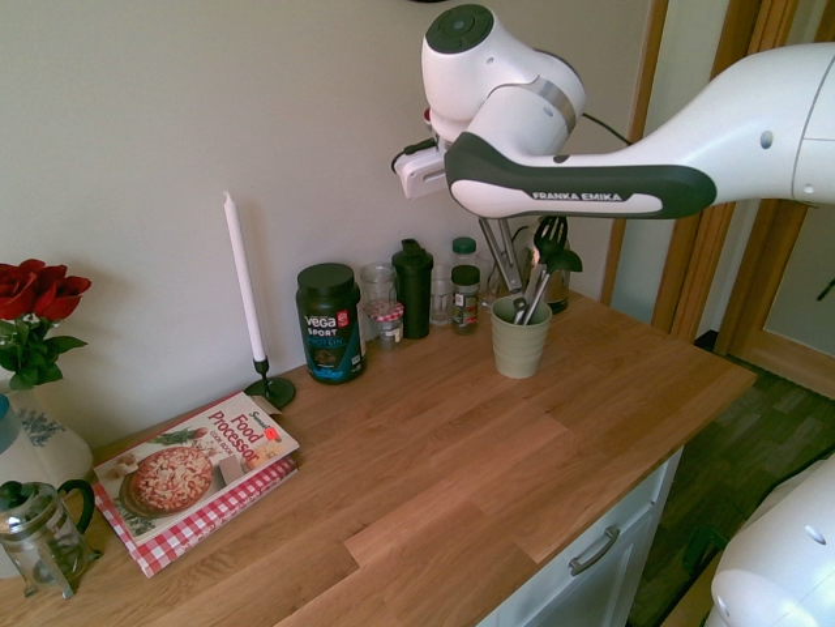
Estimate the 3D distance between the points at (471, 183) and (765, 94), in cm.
24.5
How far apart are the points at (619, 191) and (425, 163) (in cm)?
30.9
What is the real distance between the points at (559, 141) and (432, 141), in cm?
18.8
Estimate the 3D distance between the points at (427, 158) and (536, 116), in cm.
19.8
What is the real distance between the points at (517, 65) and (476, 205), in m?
0.141
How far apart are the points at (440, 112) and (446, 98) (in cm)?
3.1
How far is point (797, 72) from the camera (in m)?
0.363
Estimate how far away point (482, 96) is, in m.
0.557
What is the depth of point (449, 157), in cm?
53.3
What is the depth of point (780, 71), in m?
0.371
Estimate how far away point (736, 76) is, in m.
0.393
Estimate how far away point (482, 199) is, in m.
0.527
